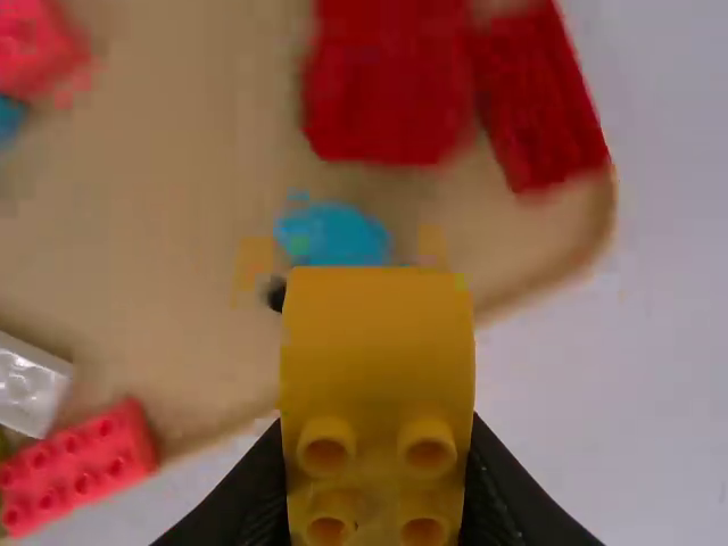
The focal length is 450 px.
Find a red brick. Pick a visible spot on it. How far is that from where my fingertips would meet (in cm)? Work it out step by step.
Where the fingertips would meet: pixel (376, 438), depth ~ 9.5 cm
Red brick: pixel (87, 465), depth ~ 17.8 cm
Ahead = object depth - fingertip depth = 17.8 - 9.5 = 8.3 cm
Right of the fingertips ~ -11.7 cm
Down from the fingertips ~ 4.2 cm
Total distance = sqrt(ahead**2 + right**2 + down**2) = sqrt(8.3**2 + (-11.7)**2 + 4.2**2) = 14.9 cm
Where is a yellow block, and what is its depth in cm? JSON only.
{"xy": [378, 354], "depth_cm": 7.2}
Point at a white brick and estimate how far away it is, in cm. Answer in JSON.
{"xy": [25, 387], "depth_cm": 17.4}
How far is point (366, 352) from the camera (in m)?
0.073
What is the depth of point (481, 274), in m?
0.187
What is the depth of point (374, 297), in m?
0.078
